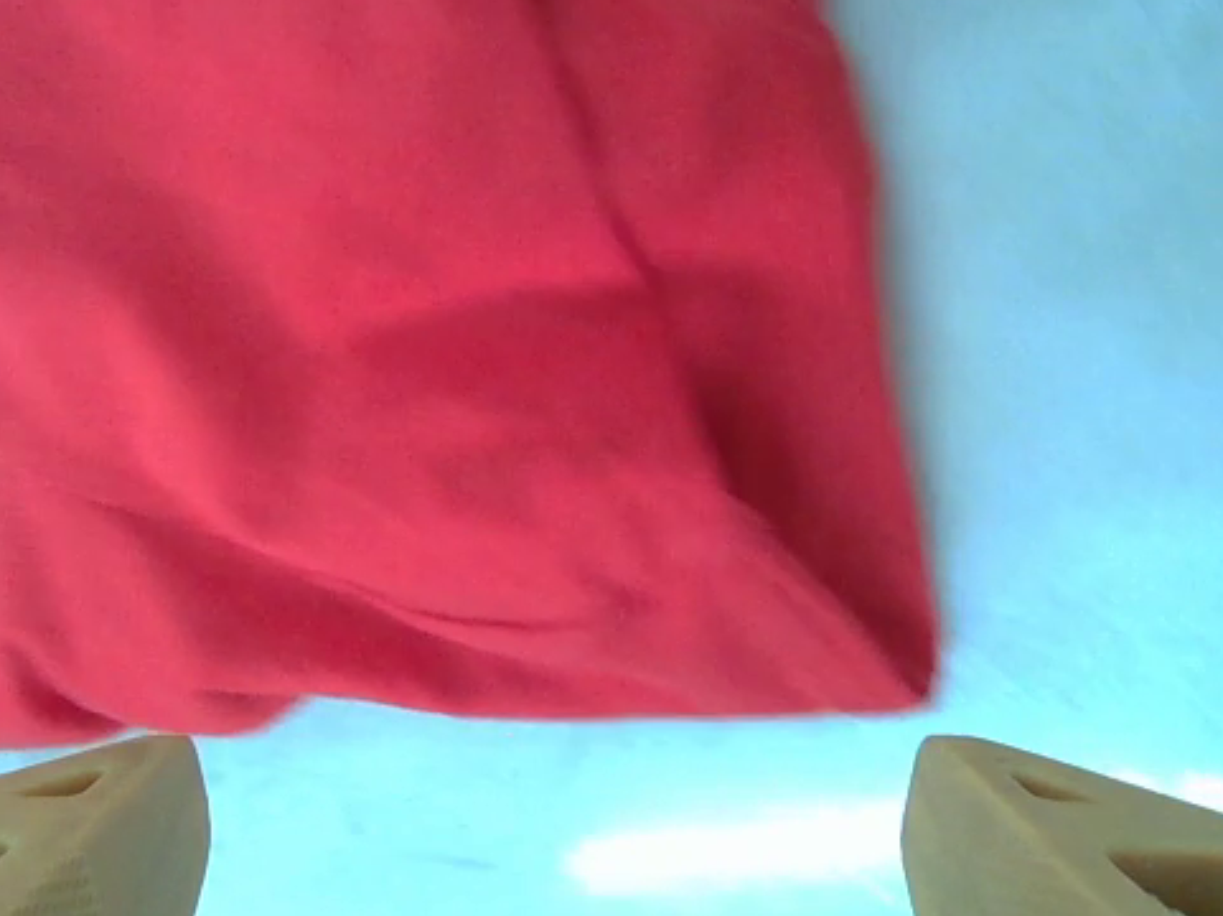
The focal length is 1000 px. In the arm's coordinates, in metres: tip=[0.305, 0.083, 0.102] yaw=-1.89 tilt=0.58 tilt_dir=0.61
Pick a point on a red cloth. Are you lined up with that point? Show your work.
Red cloth: at (341, 288)
Spot straight below the gripper: (777, 578)
Error right in the picture ≈ -0.087 m
Error up in the picture ≈ 0.045 m
Picture right, in the arm's axes = (cos(yaw), sin(yaw)) = (cos(-1.89), sin(-1.89)) = (-0.314, -0.949)
Picture up, in the arm's axes = (-sin(yaw), cos(yaw)) = (0.949, -0.314)
Move = error right × picture right + error up × picture up = -0.087 × (-0.314, -0.949) + 0.045 × (0.949, -0.314) = (0.070, 0.068) m
Target = tip + move = (0.305, 0.083) + (0.070, 0.068) = (0.375, 0.151) m
Distance to move = √(0.070² + 0.068²) = 0.098 m
Lined up (within 0.02 m)? 0.098 ≥ 0.02, so no
